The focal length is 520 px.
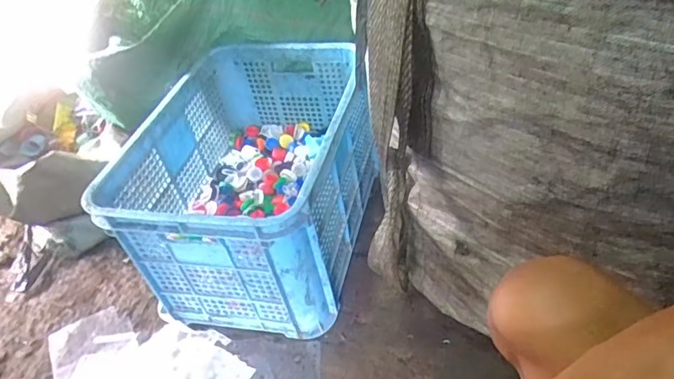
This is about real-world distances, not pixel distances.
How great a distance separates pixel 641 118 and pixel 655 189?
0.264ft

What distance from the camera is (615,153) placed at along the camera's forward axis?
1.479 feet

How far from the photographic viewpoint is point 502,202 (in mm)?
601

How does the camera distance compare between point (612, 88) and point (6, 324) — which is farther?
point (6, 324)

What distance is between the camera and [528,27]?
440 millimetres

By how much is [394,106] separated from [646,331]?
1.219 ft

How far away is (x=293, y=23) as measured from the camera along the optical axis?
3.786 feet

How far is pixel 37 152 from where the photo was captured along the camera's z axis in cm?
122.7

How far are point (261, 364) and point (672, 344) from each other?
0.712 metres

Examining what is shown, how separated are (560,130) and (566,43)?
3.54 inches

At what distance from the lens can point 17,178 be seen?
1060 millimetres

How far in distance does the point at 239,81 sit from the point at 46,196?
444 mm

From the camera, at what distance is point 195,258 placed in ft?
2.746

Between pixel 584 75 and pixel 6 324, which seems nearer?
pixel 584 75

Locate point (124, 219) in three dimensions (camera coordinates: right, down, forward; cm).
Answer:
(-30.2, 4.3, 77.9)

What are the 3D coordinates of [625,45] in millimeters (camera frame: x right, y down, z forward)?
(225, -113, 389)

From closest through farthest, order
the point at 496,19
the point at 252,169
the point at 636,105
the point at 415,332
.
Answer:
the point at 636,105 < the point at 496,19 < the point at 415,332 < the point at 252,169

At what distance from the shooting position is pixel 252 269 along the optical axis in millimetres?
826

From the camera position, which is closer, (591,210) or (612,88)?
(612,88)

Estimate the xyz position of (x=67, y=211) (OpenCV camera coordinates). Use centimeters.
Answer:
(-54.7, 4.5, 111.9)

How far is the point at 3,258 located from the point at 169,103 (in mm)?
525

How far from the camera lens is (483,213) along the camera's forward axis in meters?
0.654

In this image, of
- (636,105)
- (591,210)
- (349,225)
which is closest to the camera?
(636,105)
